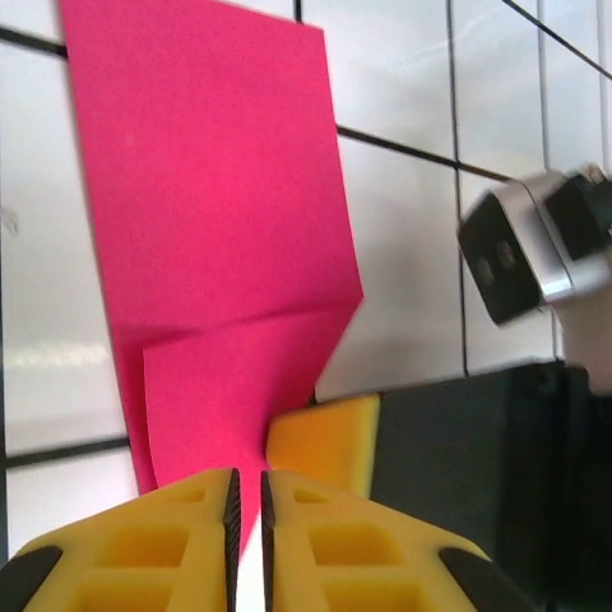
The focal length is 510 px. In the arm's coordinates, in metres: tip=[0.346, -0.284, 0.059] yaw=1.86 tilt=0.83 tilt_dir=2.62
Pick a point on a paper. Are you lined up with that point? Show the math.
Paper: pixel (222, 191)
Where the gripper would land if it went straight down: (131, 449)
Error right in the picture ≈ 0.028 m
Error up in the picture ≈ 0.074 m
Picture right, in the arm's axes = (cos(yaw), sin(yaw)) = (cos(1.86), sin(1.86)) = (-0.285, 0.958)
Picture up, in the arm's axes = (-sin(yaw), cos(yaw)) = (-0.958, -0.285)
Move = error right · picture right + error up · picture up = 0.028 · (-0.285, 0.958) + 0.074 · (-0.958, -0.285) = (-0.079, 0.006) m
Goal = tip + move = (0.346, -0.284) + (-0.079, 0.006) = (0.267, -0.278) m
Length of the move = √((-0.079)² + 0.006²) = 0.079 m
Lined up (within 0.02 m)? 0.079 ≥ 0.02, so no
